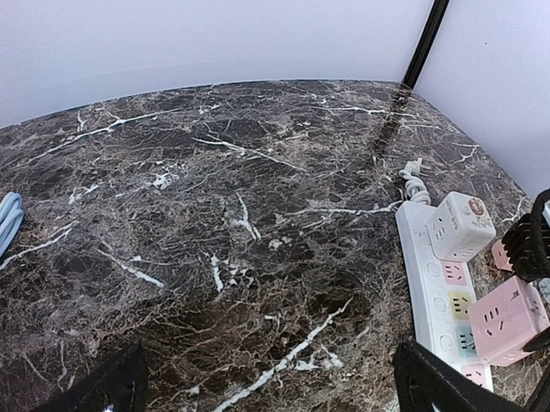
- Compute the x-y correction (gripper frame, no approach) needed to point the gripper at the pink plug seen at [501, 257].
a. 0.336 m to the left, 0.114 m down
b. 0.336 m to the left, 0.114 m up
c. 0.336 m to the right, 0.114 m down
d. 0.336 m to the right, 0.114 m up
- c
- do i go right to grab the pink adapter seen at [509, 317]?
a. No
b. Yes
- b
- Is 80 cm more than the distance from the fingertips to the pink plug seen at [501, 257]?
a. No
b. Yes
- b
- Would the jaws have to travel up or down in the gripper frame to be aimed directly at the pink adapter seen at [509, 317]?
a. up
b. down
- b
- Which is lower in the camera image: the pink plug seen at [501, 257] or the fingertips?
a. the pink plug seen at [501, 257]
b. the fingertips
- b
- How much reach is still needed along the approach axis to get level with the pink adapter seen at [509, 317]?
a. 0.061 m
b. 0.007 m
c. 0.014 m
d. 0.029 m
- a
